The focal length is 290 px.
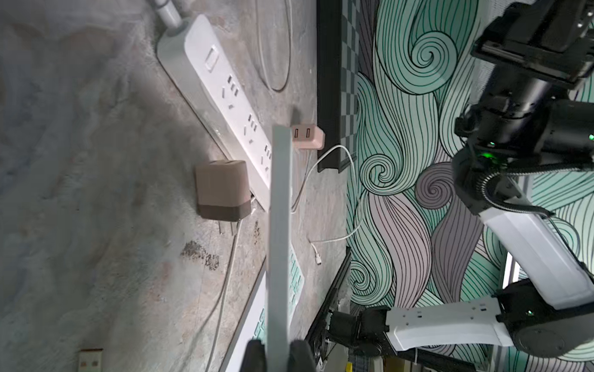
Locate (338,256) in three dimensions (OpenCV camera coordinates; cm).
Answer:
(10.3, 17.4, 76.5)

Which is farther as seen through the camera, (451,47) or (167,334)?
(451,47)

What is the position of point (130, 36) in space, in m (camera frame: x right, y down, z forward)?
(-0.106, -0.088, 0.175)

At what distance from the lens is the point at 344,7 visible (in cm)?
50.6

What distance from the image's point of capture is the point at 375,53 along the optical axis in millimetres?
800

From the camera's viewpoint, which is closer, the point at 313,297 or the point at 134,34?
the point at 134,34

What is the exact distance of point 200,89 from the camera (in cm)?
20.9

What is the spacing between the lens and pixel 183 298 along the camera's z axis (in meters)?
0.231

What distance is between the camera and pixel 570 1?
29.2 centimetres

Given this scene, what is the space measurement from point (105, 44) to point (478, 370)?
110.6 centimetres

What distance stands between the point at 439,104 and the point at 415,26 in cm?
19.2

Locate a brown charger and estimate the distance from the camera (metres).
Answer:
(223, 190), 0.228 metres

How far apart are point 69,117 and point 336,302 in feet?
2.266

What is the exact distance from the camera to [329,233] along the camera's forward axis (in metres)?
0.678

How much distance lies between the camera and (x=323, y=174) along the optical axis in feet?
1.946

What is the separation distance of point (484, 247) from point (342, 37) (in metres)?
0.650

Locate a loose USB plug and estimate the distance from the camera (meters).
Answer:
[90,362], 0.158 meters

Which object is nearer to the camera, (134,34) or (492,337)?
(134,34)

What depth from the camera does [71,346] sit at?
0.149 metres
